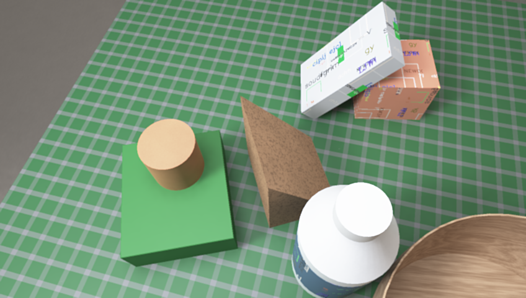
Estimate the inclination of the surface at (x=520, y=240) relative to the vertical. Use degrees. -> About 6 deg
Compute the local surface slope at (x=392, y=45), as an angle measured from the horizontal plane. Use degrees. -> About 38 deg
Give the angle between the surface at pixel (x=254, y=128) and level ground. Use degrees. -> About 55 deg
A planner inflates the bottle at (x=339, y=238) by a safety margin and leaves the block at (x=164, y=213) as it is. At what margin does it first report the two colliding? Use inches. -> About 2 in
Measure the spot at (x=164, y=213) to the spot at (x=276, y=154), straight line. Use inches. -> About 4 in
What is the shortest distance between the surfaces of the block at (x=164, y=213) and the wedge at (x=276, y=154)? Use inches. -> About 1 in
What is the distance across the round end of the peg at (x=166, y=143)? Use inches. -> About 2 in
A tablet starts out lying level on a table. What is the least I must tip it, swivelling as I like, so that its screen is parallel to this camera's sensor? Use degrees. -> About 28 deg
